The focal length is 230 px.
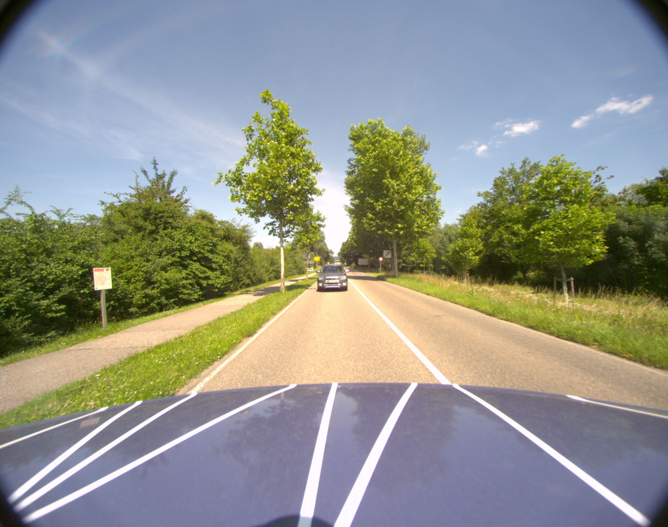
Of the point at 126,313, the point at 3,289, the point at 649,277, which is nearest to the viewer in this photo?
the point at 3,289

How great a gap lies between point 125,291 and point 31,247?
298 cm

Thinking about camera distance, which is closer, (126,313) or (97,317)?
(97,317)

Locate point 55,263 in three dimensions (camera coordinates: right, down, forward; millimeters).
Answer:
(-7683, -61, 6427)

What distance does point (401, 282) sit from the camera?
1794cm

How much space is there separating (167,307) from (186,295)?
34.2 inches

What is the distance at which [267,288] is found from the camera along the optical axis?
756 inches

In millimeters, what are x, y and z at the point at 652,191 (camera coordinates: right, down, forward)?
(23599, -5540, 17459)

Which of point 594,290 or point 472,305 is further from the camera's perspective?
point 594,290

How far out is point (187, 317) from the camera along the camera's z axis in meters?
8.71

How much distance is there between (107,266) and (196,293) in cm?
355

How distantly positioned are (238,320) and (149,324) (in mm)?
3004

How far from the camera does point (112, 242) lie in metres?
10.9

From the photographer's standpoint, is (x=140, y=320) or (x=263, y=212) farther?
(x=263, y=212)

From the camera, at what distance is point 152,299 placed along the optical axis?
9443mm

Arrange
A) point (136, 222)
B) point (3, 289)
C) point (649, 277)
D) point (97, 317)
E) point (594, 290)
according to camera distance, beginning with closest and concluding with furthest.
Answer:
point (3, 289) → point (97, 317) → point (136, 222) → point (649, 277) → point (594, 290)

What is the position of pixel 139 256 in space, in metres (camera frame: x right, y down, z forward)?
(-7.95, -0.40, 9.53)

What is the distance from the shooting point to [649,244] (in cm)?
1501

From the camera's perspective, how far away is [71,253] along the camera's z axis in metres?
7.07

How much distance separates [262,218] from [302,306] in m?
5.60

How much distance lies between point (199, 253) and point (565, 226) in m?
17.1

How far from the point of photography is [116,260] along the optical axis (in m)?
9.08

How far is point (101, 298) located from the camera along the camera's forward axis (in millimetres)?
6480
